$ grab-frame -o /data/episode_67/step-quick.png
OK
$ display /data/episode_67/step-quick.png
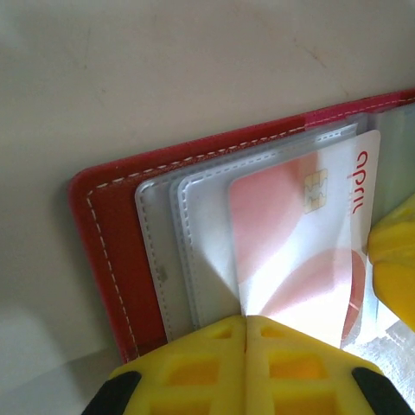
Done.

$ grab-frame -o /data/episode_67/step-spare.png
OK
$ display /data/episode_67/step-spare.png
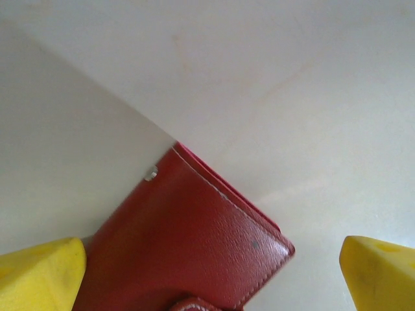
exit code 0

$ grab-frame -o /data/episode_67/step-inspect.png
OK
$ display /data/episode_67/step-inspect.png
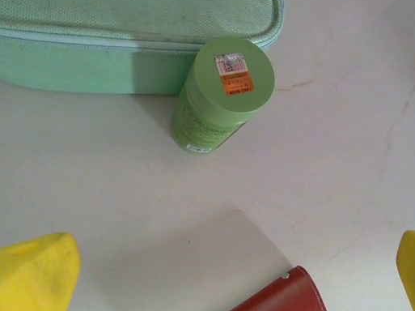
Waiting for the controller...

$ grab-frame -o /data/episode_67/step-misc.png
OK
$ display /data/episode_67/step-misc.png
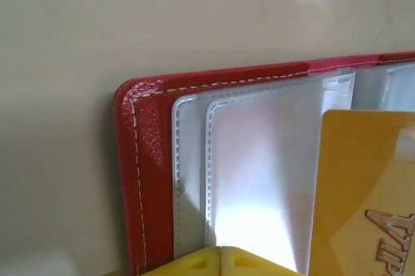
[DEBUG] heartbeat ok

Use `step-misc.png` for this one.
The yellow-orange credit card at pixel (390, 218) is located 6 centimetres from the end effector's fingertips.
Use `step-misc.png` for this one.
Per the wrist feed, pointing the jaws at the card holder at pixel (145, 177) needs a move up.
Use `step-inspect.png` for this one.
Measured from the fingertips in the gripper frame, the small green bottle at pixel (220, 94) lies 1 centimetre to the left, 1 centimetre up and 10 centimetres forward.
